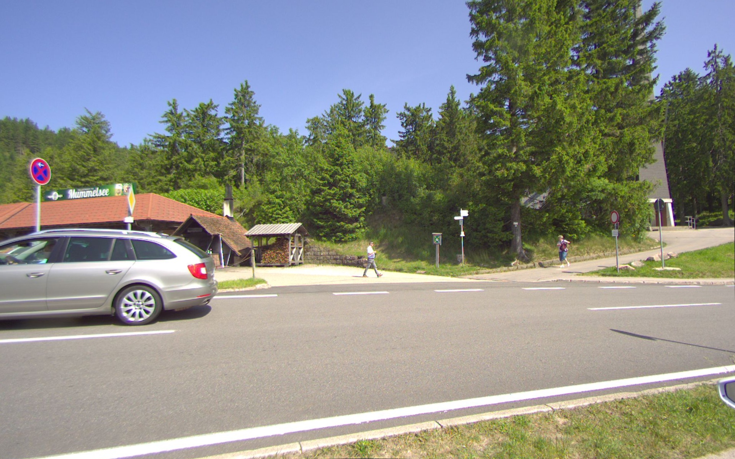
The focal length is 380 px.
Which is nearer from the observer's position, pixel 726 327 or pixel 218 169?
pixel 726 327

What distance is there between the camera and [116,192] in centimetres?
3368

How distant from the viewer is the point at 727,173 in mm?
46131

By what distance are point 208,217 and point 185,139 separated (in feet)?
124

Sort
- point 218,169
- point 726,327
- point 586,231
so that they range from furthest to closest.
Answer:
1. point 218,169
2. point 586,231
3. point 726,327

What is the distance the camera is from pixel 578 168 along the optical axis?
61.4 ft

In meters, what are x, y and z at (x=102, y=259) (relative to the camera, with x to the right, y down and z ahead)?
(-4.17, 0.40, 5.86)

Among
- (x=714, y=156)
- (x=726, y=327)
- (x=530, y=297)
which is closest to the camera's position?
(x=726, y=327)

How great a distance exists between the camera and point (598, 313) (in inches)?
288

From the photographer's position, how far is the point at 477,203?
26.9 meters

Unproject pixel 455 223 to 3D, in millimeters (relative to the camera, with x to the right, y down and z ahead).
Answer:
(5599, -562, 24684)

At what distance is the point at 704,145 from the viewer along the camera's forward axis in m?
51.3

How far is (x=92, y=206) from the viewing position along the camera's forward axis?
30.0m

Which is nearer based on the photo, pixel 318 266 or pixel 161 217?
pixel 318 266

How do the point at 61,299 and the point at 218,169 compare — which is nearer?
the point at 61,299

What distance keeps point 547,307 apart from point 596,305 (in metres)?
1.16

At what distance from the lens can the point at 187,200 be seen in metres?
39.4

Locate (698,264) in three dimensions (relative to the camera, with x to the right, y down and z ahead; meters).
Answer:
(15.93, 1.51, 18.27)

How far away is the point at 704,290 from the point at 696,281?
4049 millimetres

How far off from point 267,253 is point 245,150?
41.6 metres

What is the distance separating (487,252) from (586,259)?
5.54 metres

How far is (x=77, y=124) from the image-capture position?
191 ft

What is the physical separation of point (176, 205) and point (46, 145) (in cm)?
4508
